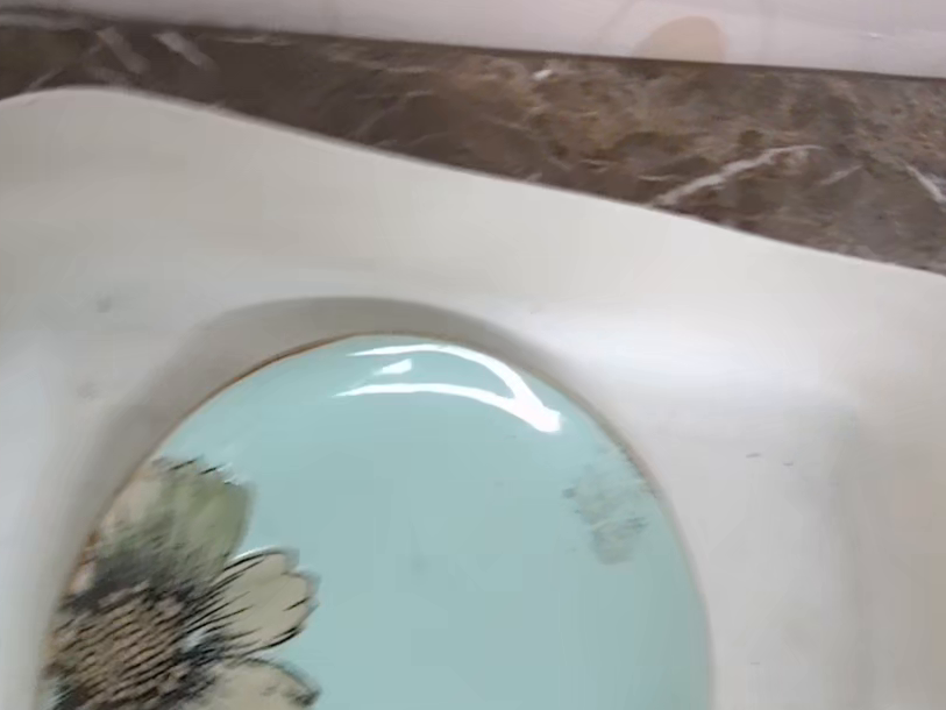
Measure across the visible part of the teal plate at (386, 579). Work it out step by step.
Physical size ≈ 20.0 cm
Edge pixels: (43, 696), (710, 696)
Apparent size = 710 − 43 = 667 px
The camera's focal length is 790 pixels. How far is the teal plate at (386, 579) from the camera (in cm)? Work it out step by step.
Depth = focal length × physical size ÷ apparent size = 790 × 20.0 ÷ 667 = 23.7 cm
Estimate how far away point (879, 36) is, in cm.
42.5
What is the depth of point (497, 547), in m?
0.262
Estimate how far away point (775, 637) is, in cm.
29.8
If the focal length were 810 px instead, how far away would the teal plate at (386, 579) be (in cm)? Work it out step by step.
Depth = focal length × physical size ÷ apparent size = 810 × 20.0 ÷ 667 = 24.3 cm
